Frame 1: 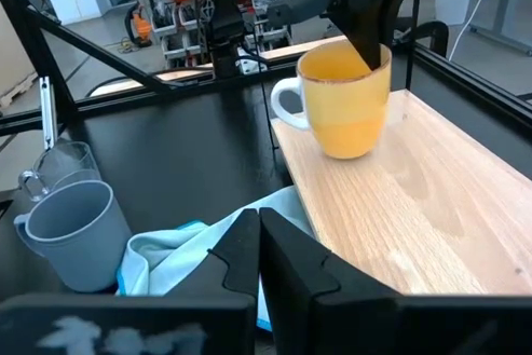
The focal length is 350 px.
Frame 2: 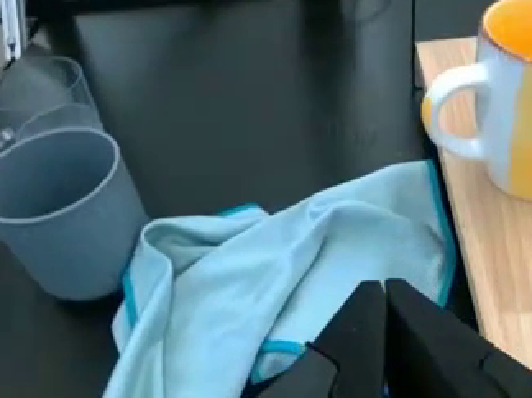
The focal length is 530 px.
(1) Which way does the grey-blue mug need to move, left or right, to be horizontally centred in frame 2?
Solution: Right
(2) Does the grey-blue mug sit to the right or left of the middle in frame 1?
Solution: Left
